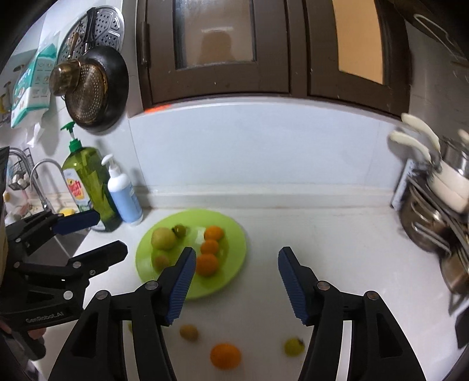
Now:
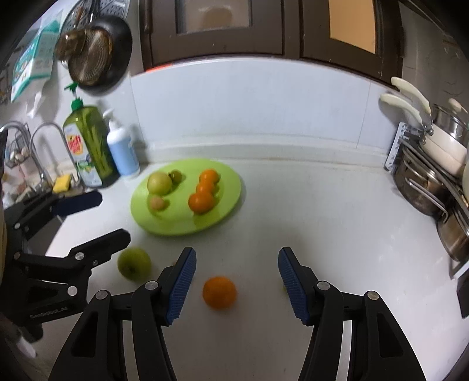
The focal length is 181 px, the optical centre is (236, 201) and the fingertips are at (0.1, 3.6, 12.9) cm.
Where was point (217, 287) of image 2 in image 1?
[223, 354]
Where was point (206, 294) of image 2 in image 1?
[213, 358]
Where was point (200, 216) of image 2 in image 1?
[205, 279]
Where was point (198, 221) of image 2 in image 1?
[203, 284]
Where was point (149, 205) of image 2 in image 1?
[153, 260]
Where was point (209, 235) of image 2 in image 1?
[214, 301]
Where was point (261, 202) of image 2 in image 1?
[267, 255]
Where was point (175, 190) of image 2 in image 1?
[179, 244]
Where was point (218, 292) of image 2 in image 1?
[224, 357]
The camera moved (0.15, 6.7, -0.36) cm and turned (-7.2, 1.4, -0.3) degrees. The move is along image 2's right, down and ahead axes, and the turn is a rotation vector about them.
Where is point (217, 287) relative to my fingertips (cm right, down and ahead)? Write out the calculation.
Same point in image 1: (223, 354)
Lens distortion: too large to triangulate
Estimated depth ≈ 18.3 cm
Right of the camera ≈ -2.1 cm
Down from the camera ≈ 9.5 cm
Offset = (right, down, depth) - fingertips = (-2.1, 9.5, 18.3) - (0.1, 3.6, 12.9) = (-2.2, 5.9, 5.4) cm
Between the fingers? no
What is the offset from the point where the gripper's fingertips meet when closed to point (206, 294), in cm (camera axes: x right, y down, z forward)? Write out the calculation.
Same point in image 1: (213, 358)
Lens distortion: too large to triangulate
Estimated depth ≈ 18.4 cm
Right of the camera ≈ -3.4 cm
Down from the camera ≈ 10.6 cm
Offset = (right, down, depth) - fingertips = (-3.4, 10.6, 18.4) - (0.1, 3.6, 12.9) = (-3.5, 7.0, 5.5) cm
Between the fingers? no
